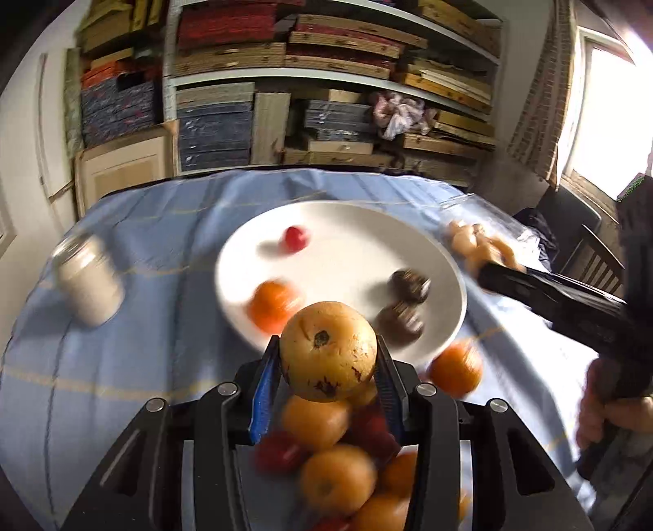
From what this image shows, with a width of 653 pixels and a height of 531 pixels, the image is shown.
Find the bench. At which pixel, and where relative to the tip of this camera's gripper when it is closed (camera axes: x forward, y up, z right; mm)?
[123, 229], offset (182, 117, -344)

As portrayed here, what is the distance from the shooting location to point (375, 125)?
1155 millimetres

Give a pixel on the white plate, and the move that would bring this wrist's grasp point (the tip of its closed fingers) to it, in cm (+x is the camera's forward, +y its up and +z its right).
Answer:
(351, 221), offset (21.3, 11.4, 3.4)

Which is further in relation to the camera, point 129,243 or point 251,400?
point 129,243

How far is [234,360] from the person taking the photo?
19.3 centimetres

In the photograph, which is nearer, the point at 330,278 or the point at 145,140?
the point at 330,278

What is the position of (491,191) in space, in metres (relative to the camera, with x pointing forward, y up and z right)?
(1.377, 0.592, 1.123)

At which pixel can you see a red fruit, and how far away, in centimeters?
[296, 238], 28.6 centimeters

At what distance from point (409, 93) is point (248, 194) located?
1.207 metres

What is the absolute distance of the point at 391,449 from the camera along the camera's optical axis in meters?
0.129

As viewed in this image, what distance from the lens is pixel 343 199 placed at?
44.7cm

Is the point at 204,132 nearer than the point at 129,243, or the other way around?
the point at 129,243

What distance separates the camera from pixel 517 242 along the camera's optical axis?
0.303 metres

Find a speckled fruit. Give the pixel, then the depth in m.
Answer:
(327, 351), 0.094 m

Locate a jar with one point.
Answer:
(90, 282)

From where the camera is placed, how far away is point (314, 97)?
1.055 m

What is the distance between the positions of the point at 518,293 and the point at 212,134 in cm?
134.6

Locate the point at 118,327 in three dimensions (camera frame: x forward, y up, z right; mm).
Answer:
(192, -52, -218)

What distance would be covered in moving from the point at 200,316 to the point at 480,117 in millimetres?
1820

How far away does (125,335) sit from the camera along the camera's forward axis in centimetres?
18.7

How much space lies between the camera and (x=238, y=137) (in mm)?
1071

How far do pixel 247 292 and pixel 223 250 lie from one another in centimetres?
5.2
